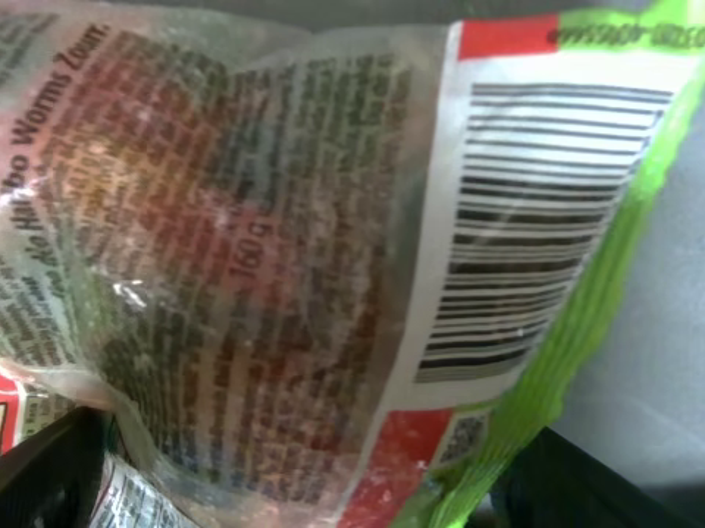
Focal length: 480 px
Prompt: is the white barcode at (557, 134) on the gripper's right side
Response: Yes

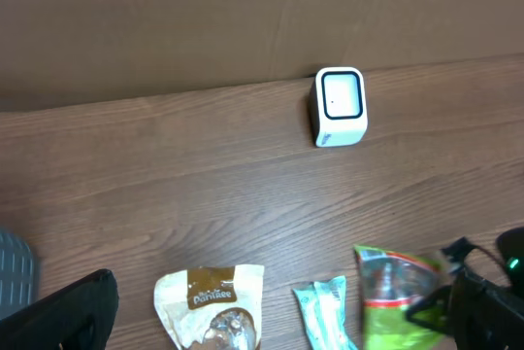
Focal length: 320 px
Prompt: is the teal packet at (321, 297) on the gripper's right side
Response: Yes

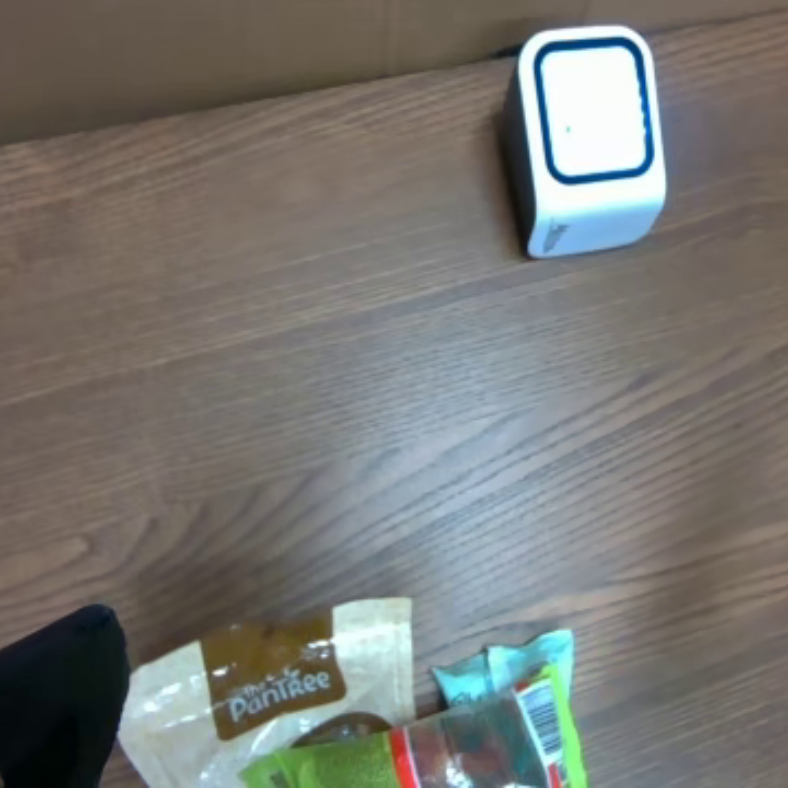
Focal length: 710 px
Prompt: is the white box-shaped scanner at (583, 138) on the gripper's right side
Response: Yes

